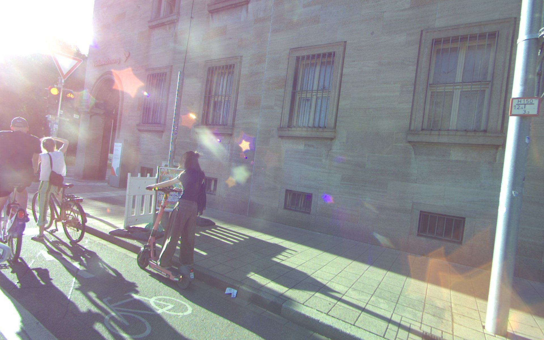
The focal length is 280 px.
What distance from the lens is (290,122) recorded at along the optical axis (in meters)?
7.95

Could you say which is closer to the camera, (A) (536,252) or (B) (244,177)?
(A) (536,252)

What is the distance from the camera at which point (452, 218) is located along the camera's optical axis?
5786 millimetres

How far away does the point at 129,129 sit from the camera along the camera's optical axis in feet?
38.7

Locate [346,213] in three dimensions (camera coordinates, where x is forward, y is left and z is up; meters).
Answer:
(6.88, -1.79, -0.84)

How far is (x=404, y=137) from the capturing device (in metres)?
6.30

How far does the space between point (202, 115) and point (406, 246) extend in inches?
282

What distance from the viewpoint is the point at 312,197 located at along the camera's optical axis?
7458 millimetres

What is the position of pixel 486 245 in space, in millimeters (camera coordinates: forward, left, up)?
(5436, -4151, -1274)

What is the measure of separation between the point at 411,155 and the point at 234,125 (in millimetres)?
5165

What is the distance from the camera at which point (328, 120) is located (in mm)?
7204

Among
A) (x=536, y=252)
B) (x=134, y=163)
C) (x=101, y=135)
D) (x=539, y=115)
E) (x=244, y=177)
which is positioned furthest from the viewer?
(x=101, y=135)

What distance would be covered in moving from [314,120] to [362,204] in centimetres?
242

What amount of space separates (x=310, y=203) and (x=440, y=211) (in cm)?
308

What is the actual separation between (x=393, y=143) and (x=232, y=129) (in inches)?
187

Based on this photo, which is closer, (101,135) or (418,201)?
(418,201)

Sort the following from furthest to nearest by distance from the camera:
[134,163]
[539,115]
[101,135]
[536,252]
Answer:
[101,135] → [134,163] → [536,252] → [539,115]

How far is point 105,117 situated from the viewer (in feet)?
46.7

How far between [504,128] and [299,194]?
4.67 metres

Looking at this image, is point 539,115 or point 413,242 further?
point 413,242

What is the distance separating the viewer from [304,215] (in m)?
7.42

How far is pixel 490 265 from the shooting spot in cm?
537

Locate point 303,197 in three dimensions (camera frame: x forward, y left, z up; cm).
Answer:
(777, -86, -53)
